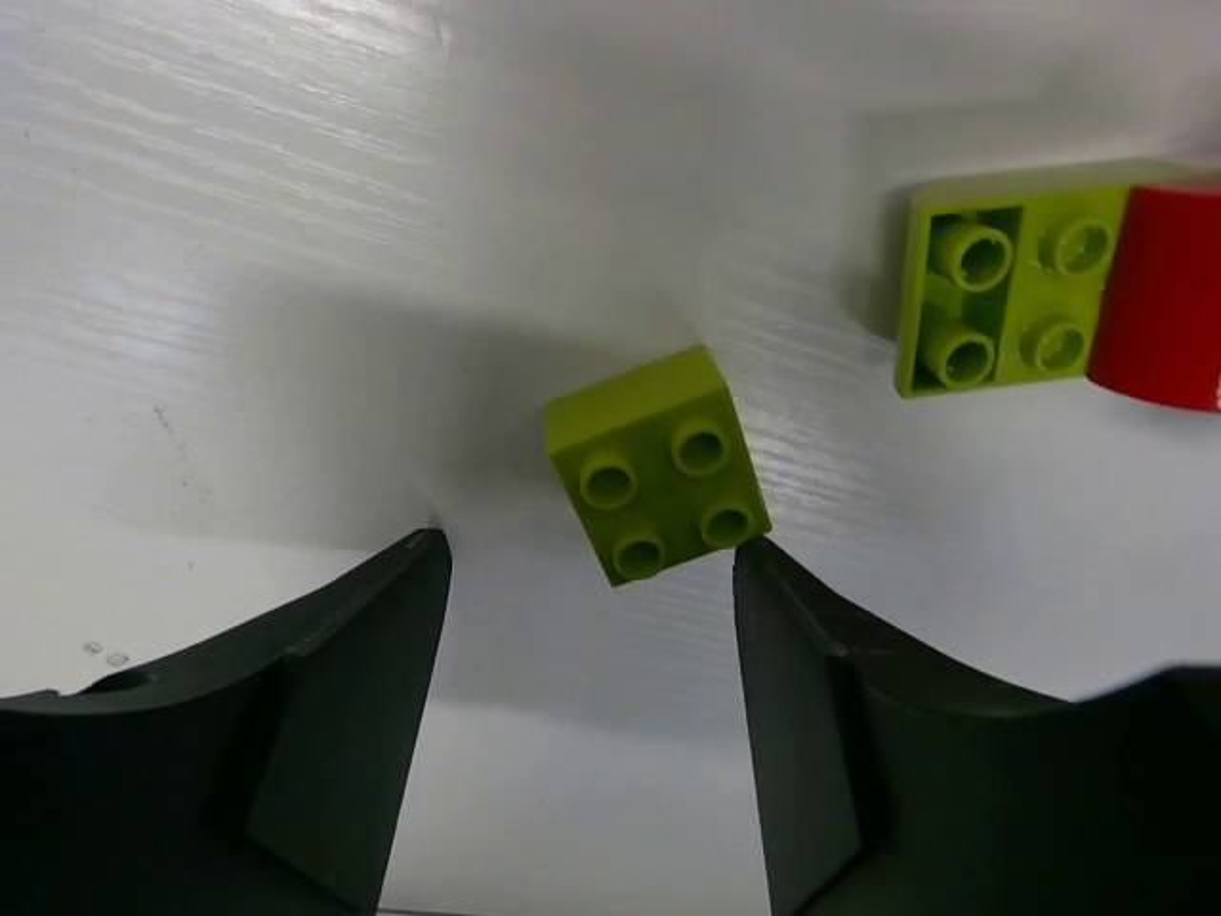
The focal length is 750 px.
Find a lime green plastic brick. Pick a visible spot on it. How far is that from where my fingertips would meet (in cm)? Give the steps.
Where the fingertips would meet: pixel (580, 549), depth ≈ 14.9 cm
Lime green plastic brick: pixel (645, 447), depth ≈ 12.3 cm
Forward = object depth − fingertip depth = 12.3 − 14.9 = -2.6 cm
Right of the fingertips ≈ 1.2 cm
Down from the fingertips ≈ -1.9 cm
Distance = √(forward² + right² + down²) = √((-2.6)² + 1.2² + (-1.9)²) = 3.4 cm
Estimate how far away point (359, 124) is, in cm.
11.3
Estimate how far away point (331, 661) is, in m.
0.090
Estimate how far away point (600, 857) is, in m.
0.209
